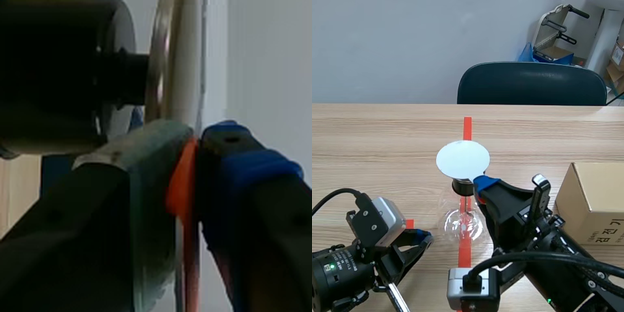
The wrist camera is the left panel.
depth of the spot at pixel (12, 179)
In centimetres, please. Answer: 48 cm
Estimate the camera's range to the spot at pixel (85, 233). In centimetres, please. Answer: 9 cm
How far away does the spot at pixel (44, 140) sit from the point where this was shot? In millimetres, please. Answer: 143 mm
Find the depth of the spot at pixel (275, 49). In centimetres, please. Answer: 136 cm
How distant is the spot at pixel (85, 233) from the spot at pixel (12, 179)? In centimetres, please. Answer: 40 cm
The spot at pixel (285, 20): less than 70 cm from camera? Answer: no
